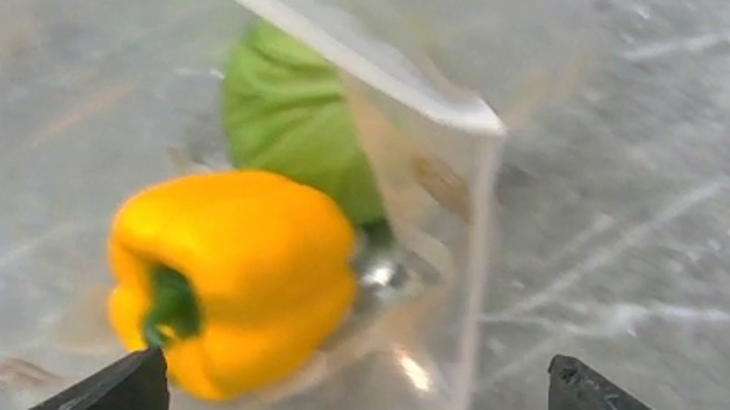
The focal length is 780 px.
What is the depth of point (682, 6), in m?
0.378
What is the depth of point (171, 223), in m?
0.254
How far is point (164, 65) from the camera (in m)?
0.425
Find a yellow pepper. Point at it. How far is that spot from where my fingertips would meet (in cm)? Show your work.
Where the fingertips would meet: at (352, 371), depth ≈ 14.9 cm
Yellow pepper: at (232, 241), depth ≈ 25.1 cm
Ahead = object depth − fingertip depth = 25.1 − 14.9 = 10.2 cm
Right of the fingertips ≈ -4.2 cm
Down from the fingertips ≈ -2.9 cm
Total distance = √(ahead² + right² + down²) = √(10.2² + (-4.2)² + (-2.9)²) = 11.4 cm
